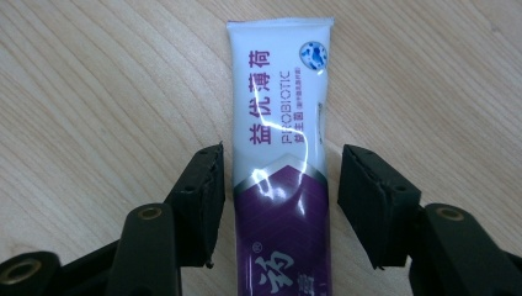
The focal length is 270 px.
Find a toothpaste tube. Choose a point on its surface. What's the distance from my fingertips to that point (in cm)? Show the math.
Where the fingertips would meet: pixel (281, 168), depth ~ 11.2 cm
Toothpaste tube: pixel (280, 46), depth ~ 10.4 cm
Ahead = object depth - fingertip depth = 10.4 - 11.2 = -0.8 cm
Right of the fingertips ~ -0.1 cm
Down from the fingertips ~ -4.8 cm
Distance = sqrt(ahead**2 + right**2 + down**2) = sqrt((-0.8)**2 + (-0.1)**2 + (-4.8)**2) = 4.9 cm
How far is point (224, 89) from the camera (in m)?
0.12
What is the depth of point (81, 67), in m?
0.12
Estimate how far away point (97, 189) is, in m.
0.11
